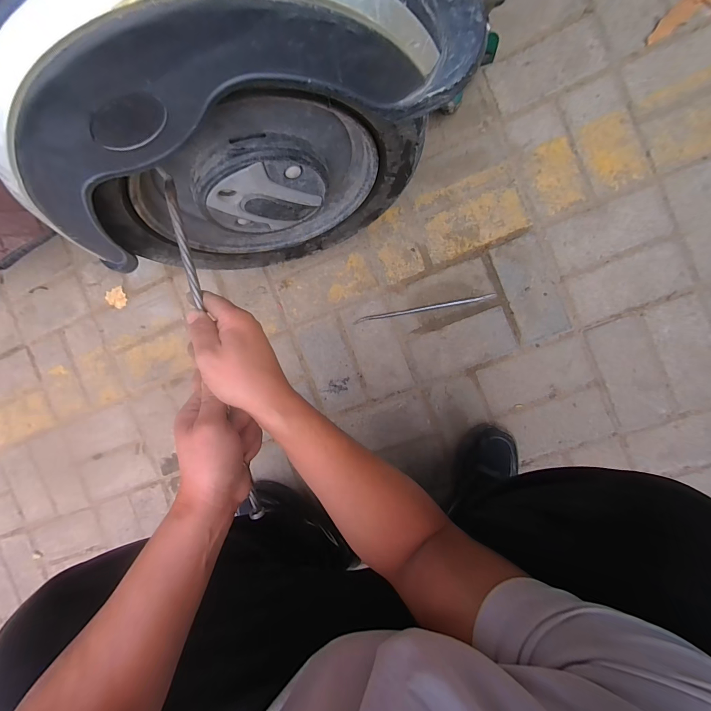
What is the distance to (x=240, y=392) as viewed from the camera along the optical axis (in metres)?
0.277

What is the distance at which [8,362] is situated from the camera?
29.80 inches

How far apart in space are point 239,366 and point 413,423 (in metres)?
0.433

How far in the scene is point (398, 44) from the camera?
8.85 inches

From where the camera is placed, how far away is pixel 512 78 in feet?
1.872

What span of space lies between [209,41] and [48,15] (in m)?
0.078

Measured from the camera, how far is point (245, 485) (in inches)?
11.92

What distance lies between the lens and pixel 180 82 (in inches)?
7.99

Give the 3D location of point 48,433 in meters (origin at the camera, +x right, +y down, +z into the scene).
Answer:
(-0.708, 0.181, 0.757)

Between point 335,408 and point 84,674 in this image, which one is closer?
point 84,674

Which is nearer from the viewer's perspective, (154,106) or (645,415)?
(154,106)

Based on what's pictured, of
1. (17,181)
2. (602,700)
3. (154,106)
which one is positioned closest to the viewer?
(602,700)

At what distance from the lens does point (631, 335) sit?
569mm

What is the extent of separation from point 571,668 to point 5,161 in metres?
0.474

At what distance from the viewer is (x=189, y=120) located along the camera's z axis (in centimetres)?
22.5

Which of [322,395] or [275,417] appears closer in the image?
[275,417]

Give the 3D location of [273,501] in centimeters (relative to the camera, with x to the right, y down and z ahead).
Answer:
(-15.9, 28.4, 63.9)

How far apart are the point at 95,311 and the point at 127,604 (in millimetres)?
678

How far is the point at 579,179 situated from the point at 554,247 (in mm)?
120

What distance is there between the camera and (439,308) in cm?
61.6

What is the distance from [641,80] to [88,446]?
126.8 centimetres

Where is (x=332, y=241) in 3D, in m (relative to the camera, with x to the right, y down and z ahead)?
(-0.038, -0.184, 0.529)

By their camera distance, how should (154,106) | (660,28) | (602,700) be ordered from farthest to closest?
(660,28)
(154,106)
(602,700)
